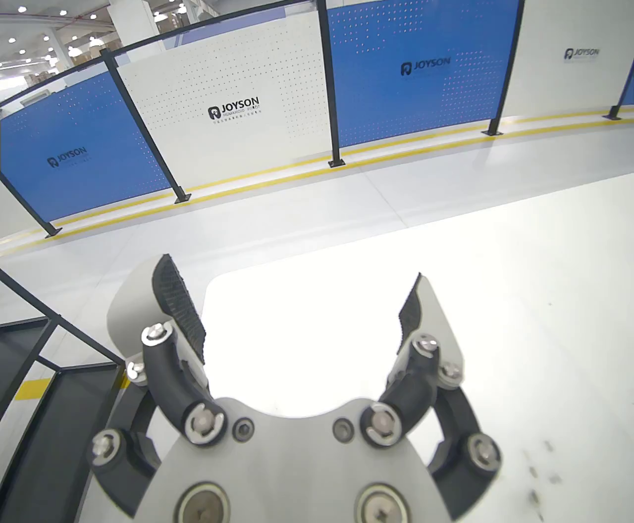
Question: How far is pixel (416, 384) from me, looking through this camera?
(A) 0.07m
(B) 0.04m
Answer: (A) 0.07m

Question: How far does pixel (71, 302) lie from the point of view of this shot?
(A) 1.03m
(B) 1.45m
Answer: (B) 1.45m

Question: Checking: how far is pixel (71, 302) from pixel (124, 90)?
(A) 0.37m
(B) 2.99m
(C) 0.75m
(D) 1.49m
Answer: (D) 1.49m

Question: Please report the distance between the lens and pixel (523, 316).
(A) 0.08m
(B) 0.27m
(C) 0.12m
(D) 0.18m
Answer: (B) 0.27m

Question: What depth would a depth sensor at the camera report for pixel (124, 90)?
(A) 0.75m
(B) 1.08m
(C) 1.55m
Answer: (C) 1.55m

